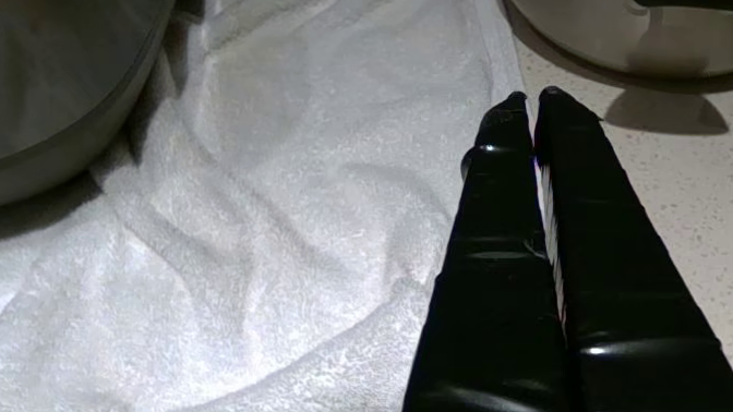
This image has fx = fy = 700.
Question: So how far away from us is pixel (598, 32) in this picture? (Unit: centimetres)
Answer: ~42 centimetres

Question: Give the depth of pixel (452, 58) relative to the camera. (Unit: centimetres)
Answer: ~47 centimetres

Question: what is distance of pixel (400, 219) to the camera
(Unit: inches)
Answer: ~15 inches

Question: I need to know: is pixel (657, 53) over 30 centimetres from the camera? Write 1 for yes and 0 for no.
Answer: 1

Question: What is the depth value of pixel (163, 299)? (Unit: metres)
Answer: ~0.37 metres

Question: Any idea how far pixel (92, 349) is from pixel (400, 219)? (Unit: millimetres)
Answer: ~158 millimetres

